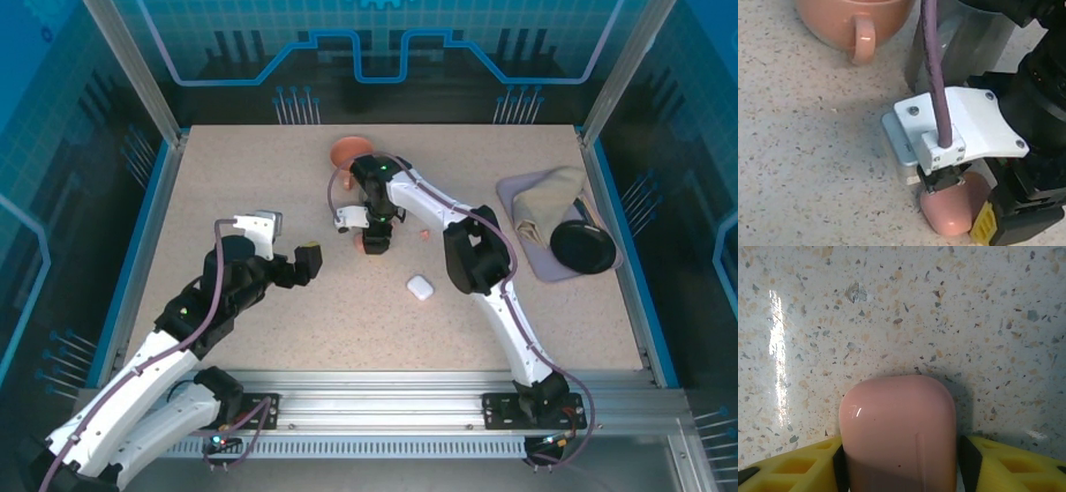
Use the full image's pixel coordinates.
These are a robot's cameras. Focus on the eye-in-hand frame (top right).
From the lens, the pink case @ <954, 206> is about 35 centimeters away.
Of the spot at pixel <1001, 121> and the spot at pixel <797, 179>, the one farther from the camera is the spot at pixel <797, 179>.
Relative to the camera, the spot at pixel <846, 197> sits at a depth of 36 centimeters.
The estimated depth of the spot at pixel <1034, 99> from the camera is 28 centimeters.
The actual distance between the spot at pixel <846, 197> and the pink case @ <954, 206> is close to 8 centimeters.
